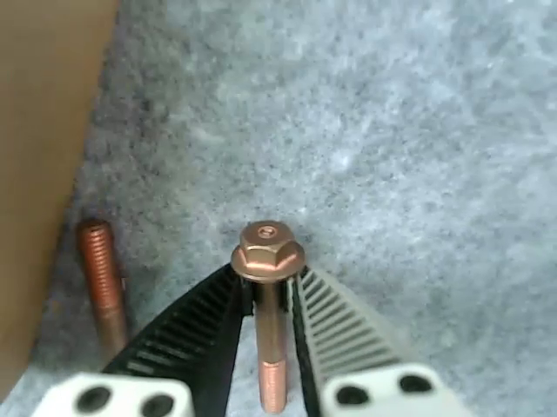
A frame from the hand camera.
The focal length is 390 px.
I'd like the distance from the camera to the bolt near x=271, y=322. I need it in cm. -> 11.8
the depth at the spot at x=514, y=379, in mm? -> 135
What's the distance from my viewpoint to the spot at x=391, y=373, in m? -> 0.076
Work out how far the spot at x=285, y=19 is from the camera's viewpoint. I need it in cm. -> 9.5
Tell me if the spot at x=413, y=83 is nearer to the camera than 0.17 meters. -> yes
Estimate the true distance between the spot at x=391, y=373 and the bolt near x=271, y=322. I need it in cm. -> 4.9
